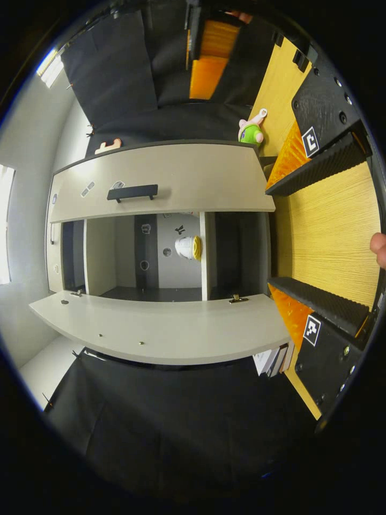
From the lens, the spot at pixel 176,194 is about 37.5 cm away.
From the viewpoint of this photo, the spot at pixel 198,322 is 33.4 cm away.
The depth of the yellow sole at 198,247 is 44.2 cm.
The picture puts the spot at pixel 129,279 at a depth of 72.7 cm.
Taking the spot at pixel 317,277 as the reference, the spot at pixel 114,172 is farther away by 6.4 cm.
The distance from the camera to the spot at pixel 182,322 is 33.7 cm.
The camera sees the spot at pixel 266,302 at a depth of 38.8 cm.
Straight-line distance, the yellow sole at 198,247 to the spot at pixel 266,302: 24.6 cm.
